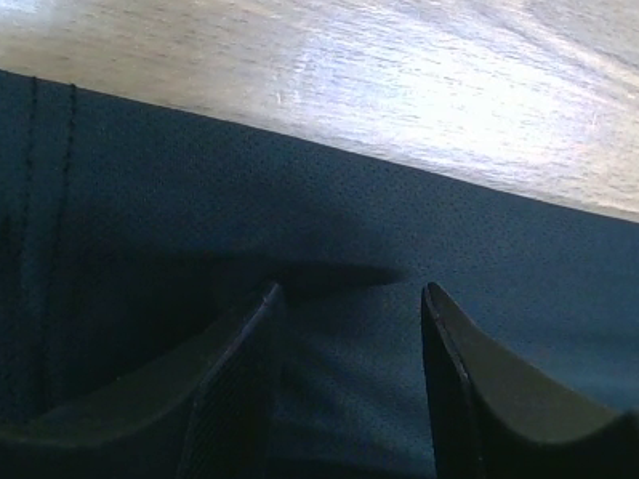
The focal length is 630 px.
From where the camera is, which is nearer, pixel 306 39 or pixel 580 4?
pixel 306 39

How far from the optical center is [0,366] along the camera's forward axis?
0.447ft

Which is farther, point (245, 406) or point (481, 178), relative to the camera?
point (481, 178)

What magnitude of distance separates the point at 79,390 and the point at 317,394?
5.8 cm

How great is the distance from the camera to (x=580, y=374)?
19.8cm

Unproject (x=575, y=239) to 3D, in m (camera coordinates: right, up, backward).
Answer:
(0.077, 0.000, -0.182)

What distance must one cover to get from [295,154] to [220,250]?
28mm

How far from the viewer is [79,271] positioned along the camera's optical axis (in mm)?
138

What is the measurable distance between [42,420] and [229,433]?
1.17 inches

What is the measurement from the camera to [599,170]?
17.9 cm

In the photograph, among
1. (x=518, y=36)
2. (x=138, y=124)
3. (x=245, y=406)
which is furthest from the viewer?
(x=518, y=36)

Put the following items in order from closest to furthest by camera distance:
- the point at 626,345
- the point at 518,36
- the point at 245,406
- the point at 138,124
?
the point at 245,406, the point at 138,124, the point at 518,36, the point at 626,345

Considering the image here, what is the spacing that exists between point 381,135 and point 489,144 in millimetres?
32

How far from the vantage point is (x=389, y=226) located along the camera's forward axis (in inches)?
6.31

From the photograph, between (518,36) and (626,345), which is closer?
(518,36)

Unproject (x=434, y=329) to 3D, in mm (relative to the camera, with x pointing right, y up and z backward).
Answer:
(21, -17, -115)

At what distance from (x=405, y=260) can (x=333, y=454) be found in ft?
0.19

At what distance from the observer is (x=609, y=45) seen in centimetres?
16.9

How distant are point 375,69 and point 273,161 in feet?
0.11

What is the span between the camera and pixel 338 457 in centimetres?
17.5

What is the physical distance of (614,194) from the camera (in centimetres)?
18.3

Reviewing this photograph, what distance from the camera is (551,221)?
17.8cm

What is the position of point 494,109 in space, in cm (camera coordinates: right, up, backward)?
(4.7, 3.5, -16.3)
